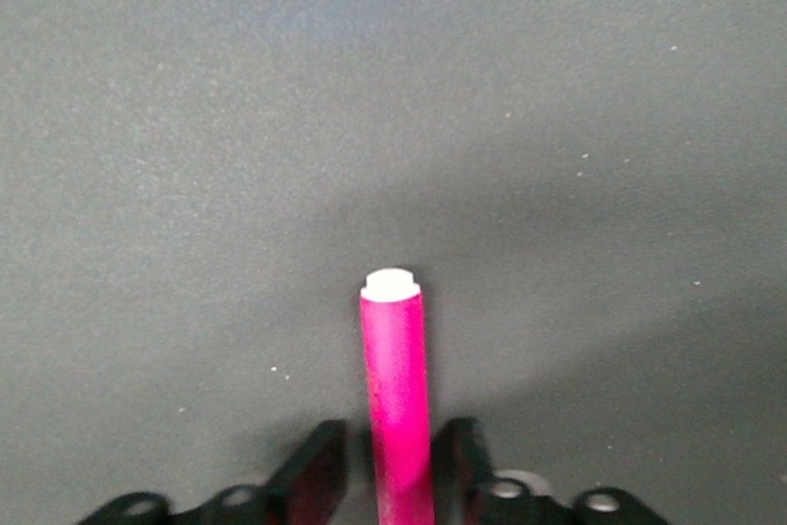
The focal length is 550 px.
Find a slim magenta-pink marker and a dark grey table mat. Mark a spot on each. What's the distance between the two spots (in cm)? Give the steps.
Slim magenta-pink marker: pixel (395, 401), depth ≈ 14.4 cm
Dark grey table mat: pixel (612, 133), depth ≈ 14.5 cm
Offset in the image plane ≈ 9.1 cm
Depth offset = 14.5 - 14.4 = 0.1 cm
Straight-line distance = √(offset in the image plane² + depth offset²) = √(9.1² + 0.1²) = 9.1 cm
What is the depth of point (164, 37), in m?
0.136
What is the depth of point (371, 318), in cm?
14.0
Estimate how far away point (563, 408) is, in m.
0.156
